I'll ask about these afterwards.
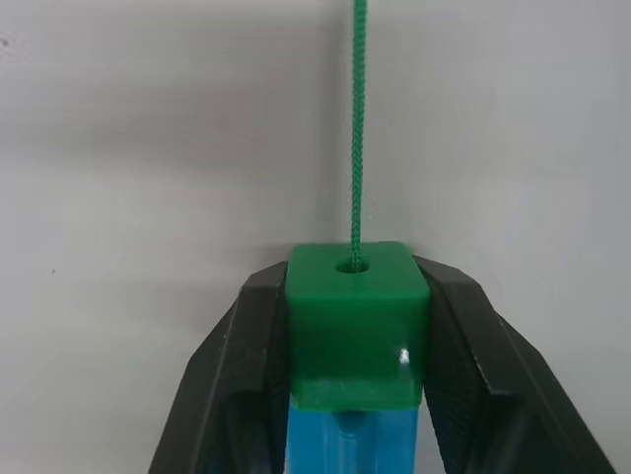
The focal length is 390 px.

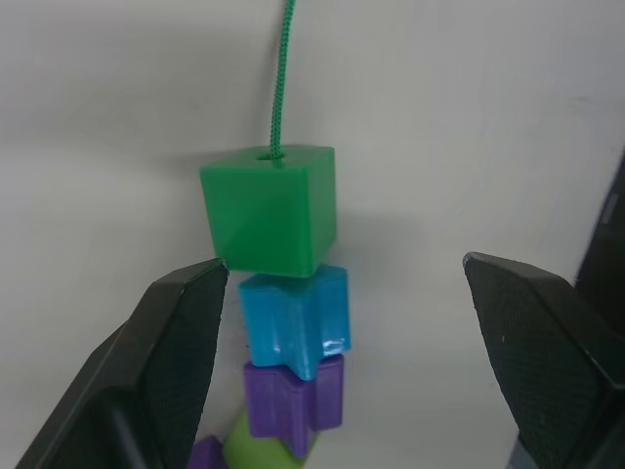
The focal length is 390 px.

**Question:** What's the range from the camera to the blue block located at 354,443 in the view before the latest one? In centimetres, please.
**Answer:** 9.1

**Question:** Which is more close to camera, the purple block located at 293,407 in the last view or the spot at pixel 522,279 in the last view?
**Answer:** spot at pixel 522,279 in the last view

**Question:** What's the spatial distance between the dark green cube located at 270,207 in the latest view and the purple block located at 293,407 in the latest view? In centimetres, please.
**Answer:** 7.0

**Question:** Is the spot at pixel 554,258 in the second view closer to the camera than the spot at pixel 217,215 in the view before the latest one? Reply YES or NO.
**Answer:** NO.

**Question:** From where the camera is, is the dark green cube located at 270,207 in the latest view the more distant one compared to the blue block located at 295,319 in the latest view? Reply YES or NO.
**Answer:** NO.

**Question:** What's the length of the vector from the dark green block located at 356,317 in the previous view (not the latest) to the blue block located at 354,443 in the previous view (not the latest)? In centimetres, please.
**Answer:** 3.8

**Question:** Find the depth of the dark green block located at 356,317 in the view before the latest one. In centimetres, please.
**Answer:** 7.4

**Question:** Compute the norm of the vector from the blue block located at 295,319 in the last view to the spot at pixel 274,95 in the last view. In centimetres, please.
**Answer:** 6.7

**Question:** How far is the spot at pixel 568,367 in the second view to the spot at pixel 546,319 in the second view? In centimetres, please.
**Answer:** 0.9

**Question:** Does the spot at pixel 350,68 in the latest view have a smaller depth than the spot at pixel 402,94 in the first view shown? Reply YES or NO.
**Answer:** NO.

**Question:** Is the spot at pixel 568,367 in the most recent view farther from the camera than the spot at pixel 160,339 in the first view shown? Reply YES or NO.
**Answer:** NO.

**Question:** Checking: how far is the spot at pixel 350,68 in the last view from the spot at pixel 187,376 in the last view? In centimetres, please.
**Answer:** 9.1

